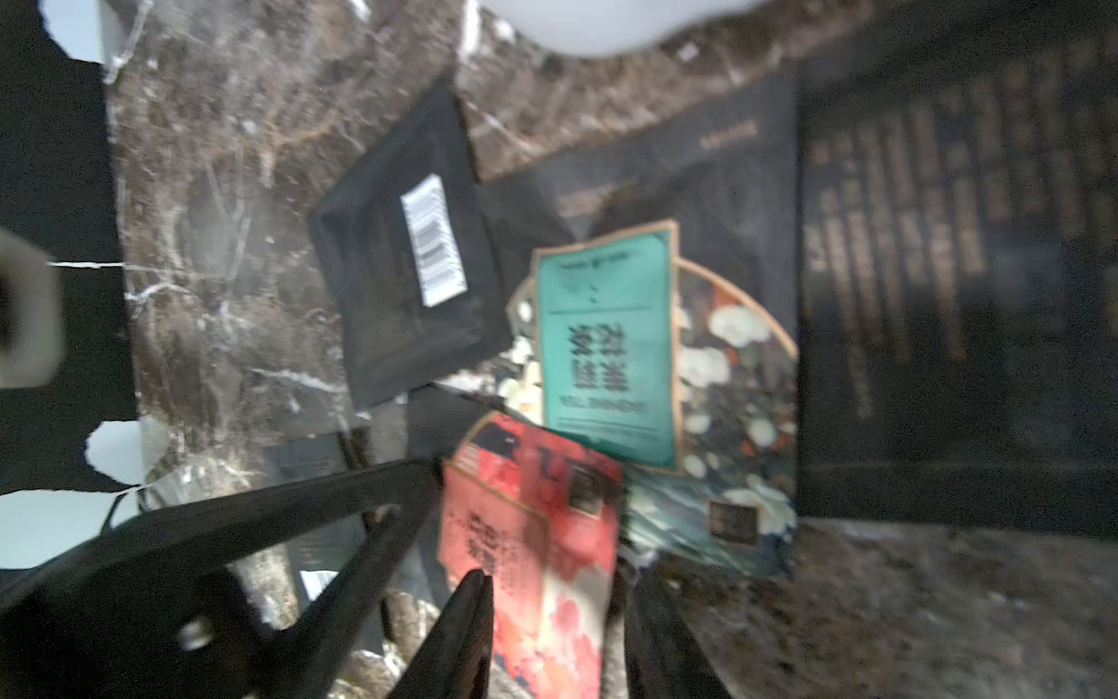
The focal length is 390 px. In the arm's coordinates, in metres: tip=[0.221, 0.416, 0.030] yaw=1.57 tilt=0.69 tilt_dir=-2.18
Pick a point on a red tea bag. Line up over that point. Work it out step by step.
Red tea bag: pixel (531, 515)
Where the gripper would land: (574, 562)
Error right in the image: about -0.014 m
Error up in the image: about 0.008 m
Image right, in the arm's axes = (cos(yaw), sin(yaw)) = (cos(1.57), sin(1.57)) = (0.001, 1.000)
Image up, in the arm's axes = (-sin(yaw), cos(yaw)) = (-1.000, 0.001)
Move = error right * image right + error up * image up = -0.014 * (0.001, 1.000) + 0.008 * (-1.000, 0.001) = (-0.008, -0.014) m
Goal = tip + move = (0.221, 0.416) + (-0.008, -0.014) = (0.213, 0.402) m
Distance to move = sqrt((-0.008)^2 + (-0.014)^2) = 0.016 m
Already lined up (within 0.02 m)? 0.016 < 0.02, so yes
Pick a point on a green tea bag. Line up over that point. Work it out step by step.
Green tea bag: pixel (605, 352)
Where the gripper would land: (574, 562)
Error right in the image: about 0.008 m
Error up in the image: about 0.052 m
Image right, in the arm's axes = (cos(yaw), sin(yaw)) = (cos(1.57), sin(1.57)) = (0.001, 1.000)
Image up, in the arm's axes = (-sin(yaw), cos(yaw)) = (-1.000, 0.001)
Move = error right * image right + error up * image up = 0.008 * (0.001, 1.000) + 0.052 * (-1.000, 0.001) = (-0.052, 0.008) m
Goal = tip + move = (0.221, 0.416) + (-0.052, 0.008) = (0.169, 0.424) m
Distance to move = sqrt((-0.052)^2 + 0.008^2) = 0.053 m
Already lined up (within 0.02 m)? 0.053 >= 0.02, so no
